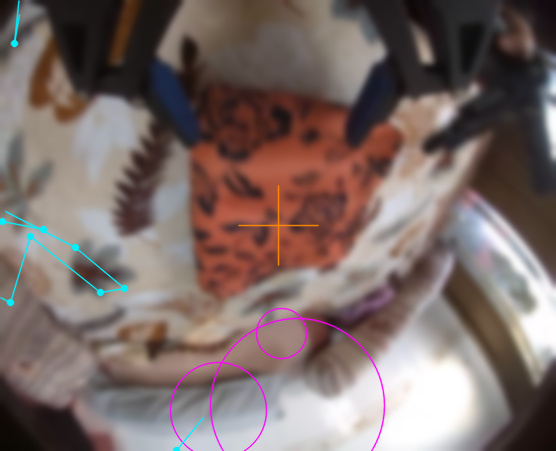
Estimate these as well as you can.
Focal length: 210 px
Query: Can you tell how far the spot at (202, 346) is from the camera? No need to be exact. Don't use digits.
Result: Forty-three centimetres.
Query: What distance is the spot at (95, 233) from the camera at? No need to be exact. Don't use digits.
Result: Nineteen centimetres.
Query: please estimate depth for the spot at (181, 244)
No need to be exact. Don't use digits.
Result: Twenty-six centimetres.
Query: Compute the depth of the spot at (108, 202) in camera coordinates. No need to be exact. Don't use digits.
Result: Eighteen centimetres.
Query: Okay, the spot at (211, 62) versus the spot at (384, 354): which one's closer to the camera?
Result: The spot at (211, 62).
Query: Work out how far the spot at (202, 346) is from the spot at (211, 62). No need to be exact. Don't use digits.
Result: Fifty-seven centimetres.
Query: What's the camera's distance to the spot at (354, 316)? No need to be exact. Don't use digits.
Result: Fifty-five centimetres.
